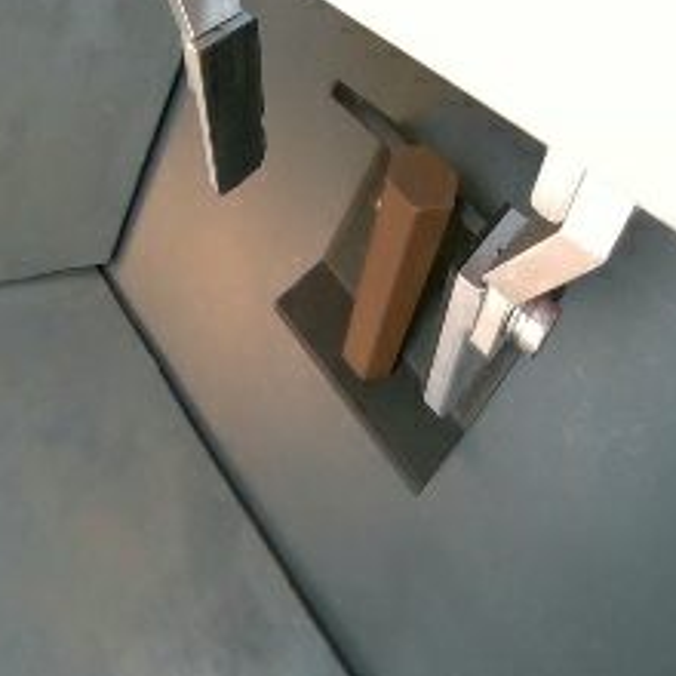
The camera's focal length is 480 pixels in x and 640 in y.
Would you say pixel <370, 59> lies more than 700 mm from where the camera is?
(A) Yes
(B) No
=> (B)
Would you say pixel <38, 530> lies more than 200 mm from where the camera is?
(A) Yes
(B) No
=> (A)
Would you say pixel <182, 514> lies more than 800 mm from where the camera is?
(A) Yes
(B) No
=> (B)
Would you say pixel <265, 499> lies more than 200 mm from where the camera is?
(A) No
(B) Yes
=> (B)
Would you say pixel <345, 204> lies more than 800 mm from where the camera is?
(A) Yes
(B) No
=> (B)
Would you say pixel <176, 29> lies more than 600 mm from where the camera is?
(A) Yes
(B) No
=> (B)
